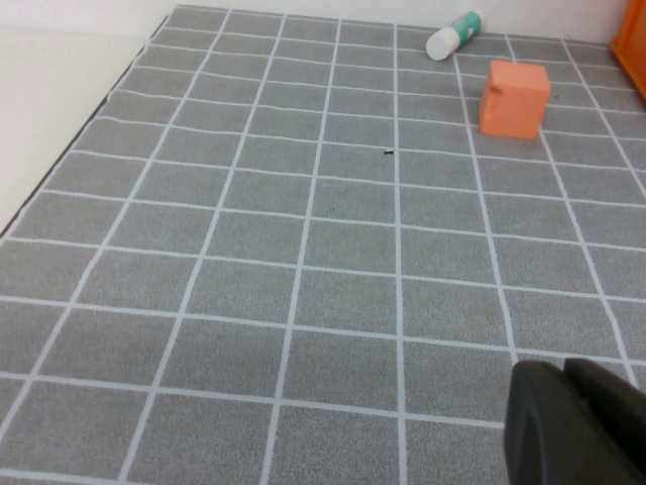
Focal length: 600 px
**Question:** Tell me which of pixel x=115, y=186 and pixel x=310, y=279 sits nearer to the lens.
**Answer:** Pixel x=310, y=279.

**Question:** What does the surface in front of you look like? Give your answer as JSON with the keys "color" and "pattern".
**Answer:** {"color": "grey", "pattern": "grid of pale lines"}

**Question:** Can you tell me which is farther away, pixel x=385, y=351 or pixel x=21, y=167?
**Answer:** Pixel x=21, y=167.

**Question:** Estimate the camera's range to pixel x=33, y=313.
**Answer:** Around 28 centimetres.

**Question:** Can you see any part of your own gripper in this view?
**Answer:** Yes, at the bottom right.

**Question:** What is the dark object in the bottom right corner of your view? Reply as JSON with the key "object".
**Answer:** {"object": "part of your black gripper"}

**Question:** The orange cube near x=515, y=98 vs the green-and-white tube near x=453, y=34, which is nearer the lens?
**Answer:** The orange cube.

